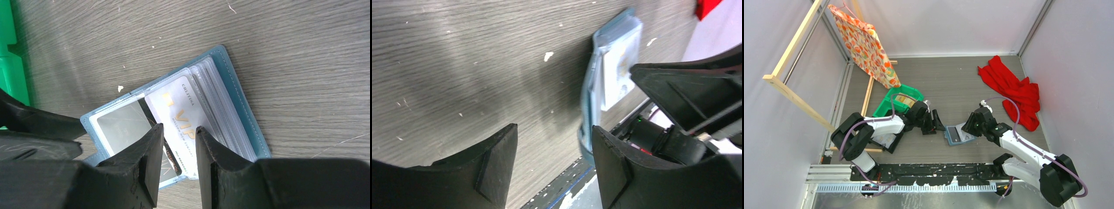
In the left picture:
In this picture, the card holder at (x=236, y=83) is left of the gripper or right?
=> Right
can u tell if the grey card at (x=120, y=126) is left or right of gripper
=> Left
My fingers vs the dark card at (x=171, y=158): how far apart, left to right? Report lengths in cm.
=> 0.8 centimetres left
